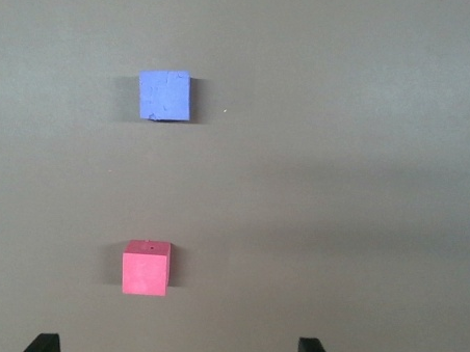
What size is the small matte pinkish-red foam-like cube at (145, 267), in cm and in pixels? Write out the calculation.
True size ≈ 7.8 cm
Edges: (144, 294), (147, 240)
Size in pixels = √((147 - 144)² + (294 - 240)²) = 54 px
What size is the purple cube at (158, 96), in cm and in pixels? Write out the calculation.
True size ≈ 6.1 cm
Edges: (140, 96), (189, 96)
Size in pixels = 189 - 140 = 49 px
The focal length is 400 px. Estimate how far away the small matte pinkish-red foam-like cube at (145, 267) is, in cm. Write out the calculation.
Depth = focal length · true size / size in pixels = 400 · 7.8 / 54 = 57.8 cm
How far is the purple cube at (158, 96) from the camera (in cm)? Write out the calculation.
Depth = focal length · true size / size in pixels = 400 · 6.1 / 49 = 49.8 cm
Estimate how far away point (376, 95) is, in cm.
55.8
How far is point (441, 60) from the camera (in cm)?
54.9
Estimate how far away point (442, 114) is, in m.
0.565
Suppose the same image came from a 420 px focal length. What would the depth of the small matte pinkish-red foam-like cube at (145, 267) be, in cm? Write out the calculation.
Depth = focal length · true size / size in pixels = 420 · 7.8 / 54 = 60.7 cm
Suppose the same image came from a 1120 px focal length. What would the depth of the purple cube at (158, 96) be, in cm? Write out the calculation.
Depth = focal length · true size / size in pixels = 1120 · 6.1 / 49 = 139.4 cm
